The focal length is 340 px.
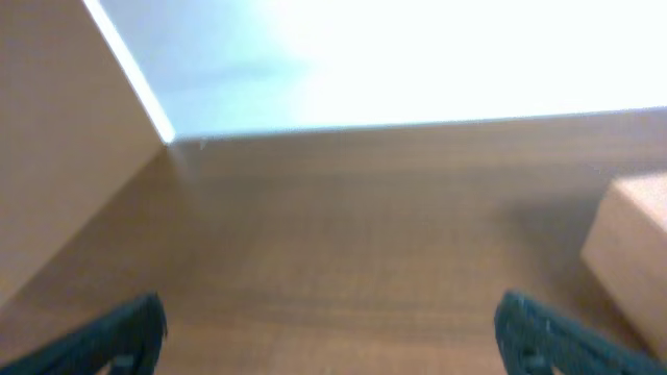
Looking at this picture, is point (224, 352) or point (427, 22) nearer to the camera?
point (224, 352)

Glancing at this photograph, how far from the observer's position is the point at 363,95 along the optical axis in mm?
623

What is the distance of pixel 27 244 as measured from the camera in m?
0.49

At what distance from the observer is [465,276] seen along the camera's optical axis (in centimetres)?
35.5

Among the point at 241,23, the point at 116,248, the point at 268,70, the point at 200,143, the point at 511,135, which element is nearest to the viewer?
the point at 116,248

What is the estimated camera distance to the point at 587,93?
550 mm

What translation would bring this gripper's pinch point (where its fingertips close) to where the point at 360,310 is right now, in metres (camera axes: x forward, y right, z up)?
(0.252, 0.028, -0.092)

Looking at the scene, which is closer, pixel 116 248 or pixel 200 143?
pixel 116 248

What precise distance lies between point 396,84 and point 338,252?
339mm

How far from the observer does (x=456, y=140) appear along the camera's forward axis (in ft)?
1.83

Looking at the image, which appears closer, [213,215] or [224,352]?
[224,352]

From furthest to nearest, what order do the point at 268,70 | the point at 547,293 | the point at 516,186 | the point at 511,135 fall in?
the point at 268,70, the point at 511,135, the point at 516,186, the point at 547,293

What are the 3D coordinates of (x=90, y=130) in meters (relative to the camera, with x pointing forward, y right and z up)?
(0.588, -0.428, 0.101)

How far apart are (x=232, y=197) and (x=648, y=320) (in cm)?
50.7

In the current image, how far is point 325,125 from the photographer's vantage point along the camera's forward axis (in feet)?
2.23

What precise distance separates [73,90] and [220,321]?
1.583 feet

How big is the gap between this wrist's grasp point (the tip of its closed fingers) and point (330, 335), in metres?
0.26

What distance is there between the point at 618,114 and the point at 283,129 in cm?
58.0

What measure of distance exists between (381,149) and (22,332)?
0.54 metres

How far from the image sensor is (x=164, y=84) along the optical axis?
68.5 centimetres

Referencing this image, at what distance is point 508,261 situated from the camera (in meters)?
0.36

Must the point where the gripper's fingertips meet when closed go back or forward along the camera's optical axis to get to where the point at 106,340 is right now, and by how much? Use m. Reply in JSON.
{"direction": "back", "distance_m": 0.024}

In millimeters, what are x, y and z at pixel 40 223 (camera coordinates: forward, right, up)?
(504, -443, -53)

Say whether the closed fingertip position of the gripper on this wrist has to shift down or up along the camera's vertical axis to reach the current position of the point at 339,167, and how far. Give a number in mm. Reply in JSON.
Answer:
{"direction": "up", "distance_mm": 68}

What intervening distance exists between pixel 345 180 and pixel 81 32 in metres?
0.53

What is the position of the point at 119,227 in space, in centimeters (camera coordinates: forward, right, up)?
(53.8, -34.4, -6.3)

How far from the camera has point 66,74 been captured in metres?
0.55
